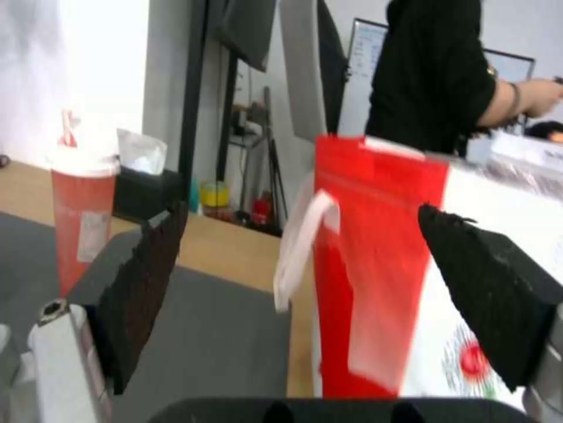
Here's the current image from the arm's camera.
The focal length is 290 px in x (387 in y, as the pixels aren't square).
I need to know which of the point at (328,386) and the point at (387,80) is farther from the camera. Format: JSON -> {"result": "point at (387,80)"}
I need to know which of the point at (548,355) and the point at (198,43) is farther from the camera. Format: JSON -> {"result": "point at (198,43)"}
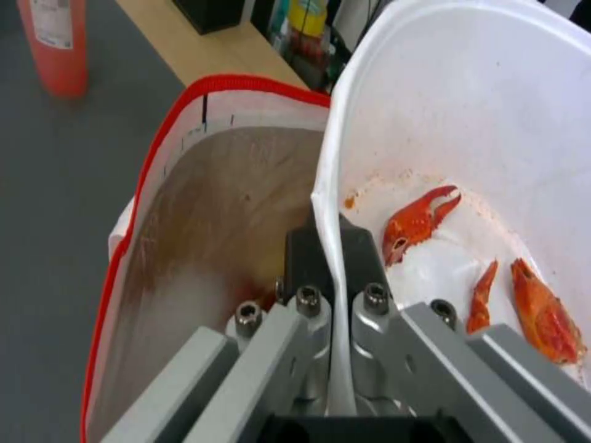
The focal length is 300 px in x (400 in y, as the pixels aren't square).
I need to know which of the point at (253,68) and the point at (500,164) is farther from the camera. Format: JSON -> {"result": "point at (253,68)"}
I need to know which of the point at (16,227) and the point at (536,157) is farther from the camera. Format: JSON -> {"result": "point at (16,227)"}
